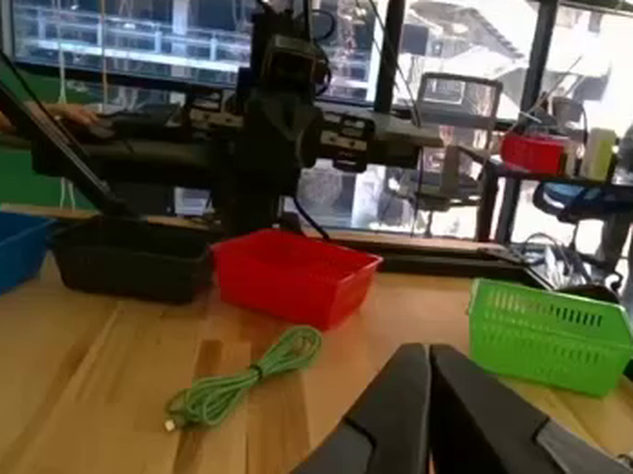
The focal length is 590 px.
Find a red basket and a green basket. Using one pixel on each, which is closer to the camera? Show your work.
Red basket: at (290, 276), depth ≈ 58.0 cm
Green basket: at (555, 340), depth ≈ 52.1 cm
Comparison: 52.1 < 58.0
Answer: green basket
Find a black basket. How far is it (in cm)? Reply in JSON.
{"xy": [121, 256], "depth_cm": 58.1}
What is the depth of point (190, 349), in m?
0.517
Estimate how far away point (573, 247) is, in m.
3.727
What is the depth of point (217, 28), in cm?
324.2
